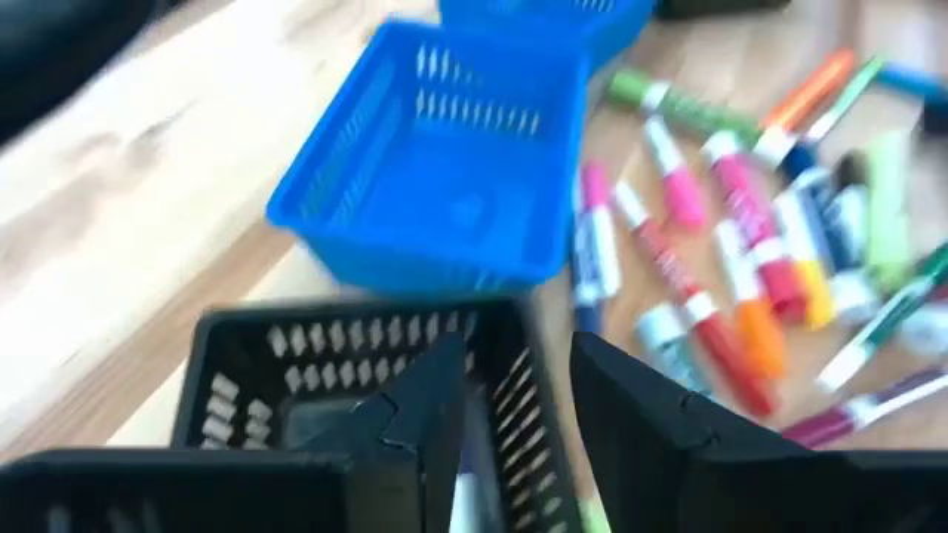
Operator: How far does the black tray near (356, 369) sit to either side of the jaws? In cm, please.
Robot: 5.7 cm left
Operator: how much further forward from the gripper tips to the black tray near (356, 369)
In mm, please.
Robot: 65 mm
